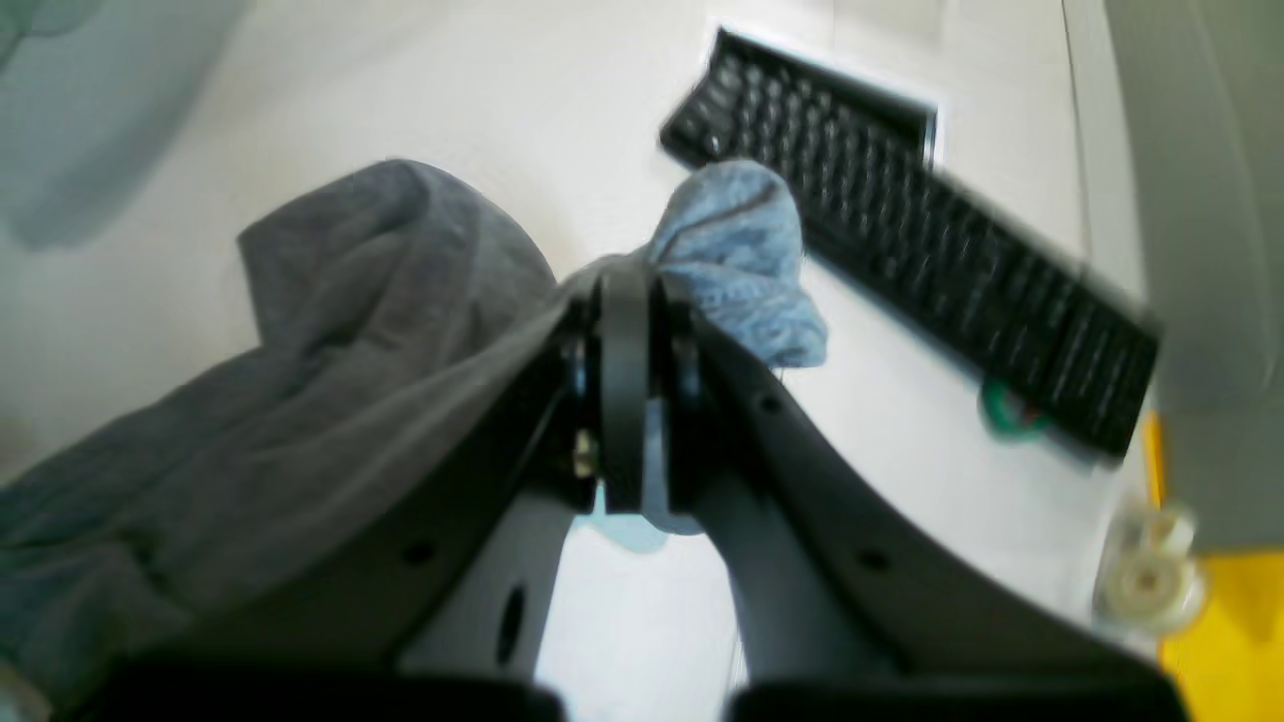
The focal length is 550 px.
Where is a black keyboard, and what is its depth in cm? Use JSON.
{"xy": [902, 242], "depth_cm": 44.2}
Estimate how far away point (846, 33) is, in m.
0.520
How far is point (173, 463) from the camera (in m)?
0.278
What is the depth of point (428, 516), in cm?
6.3
